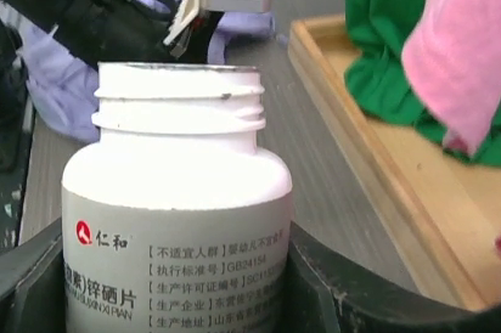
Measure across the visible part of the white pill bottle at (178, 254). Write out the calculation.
Actual size ≈ 4.7 cm
Endpoints: (65, 254), (286, 254)
Size in pixels = 286 − 65 = 221 px
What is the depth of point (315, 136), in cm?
55.8
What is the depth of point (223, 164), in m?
0.092
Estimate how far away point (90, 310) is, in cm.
9.5
